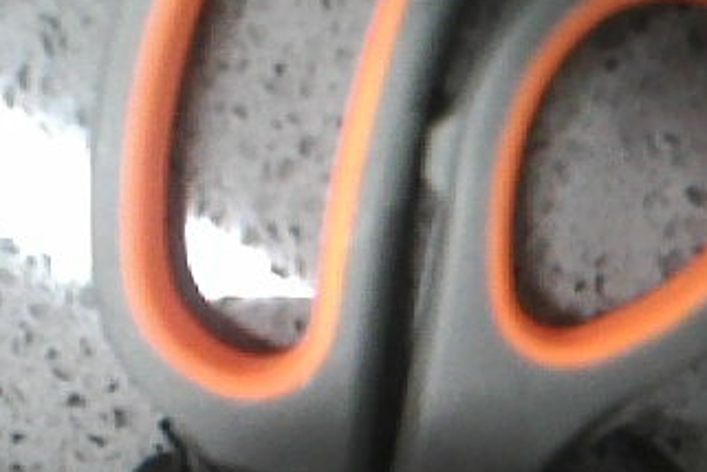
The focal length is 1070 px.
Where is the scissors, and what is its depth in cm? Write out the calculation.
Pixel: (375, 451)
Edge pixels: (112, 41), (598, 417)
Apparent size = sqrt((598 - 112)**2 + (417 - 41)**2) = 614 px
Actual size ~ 6.6 cm
Distance = focal length * actual size / apparent size = 1070 * 6.6 / 614 = 11.5 cm
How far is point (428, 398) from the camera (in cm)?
11.6
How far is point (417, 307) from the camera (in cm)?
11.8
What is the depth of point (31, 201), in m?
0.123
